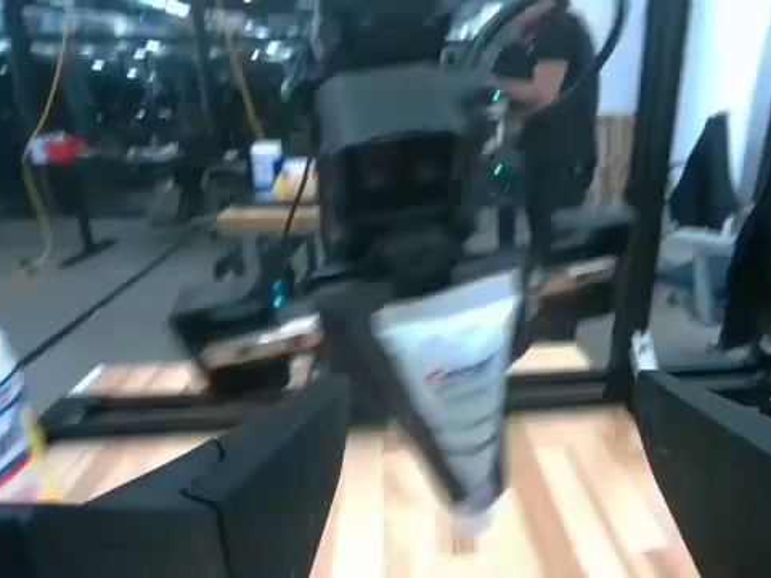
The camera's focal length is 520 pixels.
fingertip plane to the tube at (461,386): 2.3 centimetres
